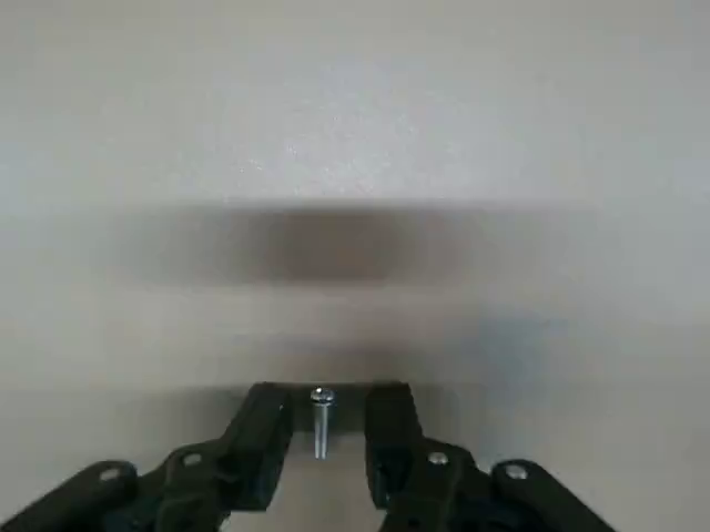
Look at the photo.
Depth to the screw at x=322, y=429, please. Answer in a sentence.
I'd say 15.9 cm.

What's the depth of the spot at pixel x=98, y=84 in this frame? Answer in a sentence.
It's about 14.9 cm away.

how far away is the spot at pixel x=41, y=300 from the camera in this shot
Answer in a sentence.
The depth is 16.0 cm.

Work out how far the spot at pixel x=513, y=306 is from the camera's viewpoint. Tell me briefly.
Estimated at 16.1 cm.

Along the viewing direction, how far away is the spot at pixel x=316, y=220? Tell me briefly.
15.6 cm or so.

